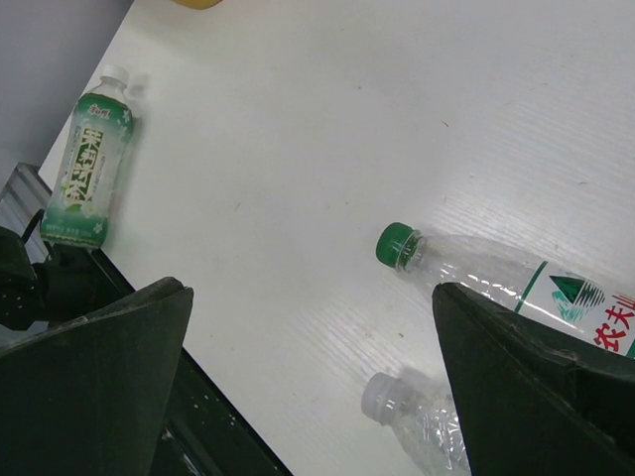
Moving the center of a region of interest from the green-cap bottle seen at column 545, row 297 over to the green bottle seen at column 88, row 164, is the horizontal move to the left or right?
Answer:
left
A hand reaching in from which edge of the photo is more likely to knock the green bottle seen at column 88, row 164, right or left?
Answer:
left
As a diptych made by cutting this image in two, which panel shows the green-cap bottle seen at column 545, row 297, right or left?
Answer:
right
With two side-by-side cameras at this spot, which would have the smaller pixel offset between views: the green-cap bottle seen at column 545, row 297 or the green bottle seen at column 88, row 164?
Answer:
the green bottle
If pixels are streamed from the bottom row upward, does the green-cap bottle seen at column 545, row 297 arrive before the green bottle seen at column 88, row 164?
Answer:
yes
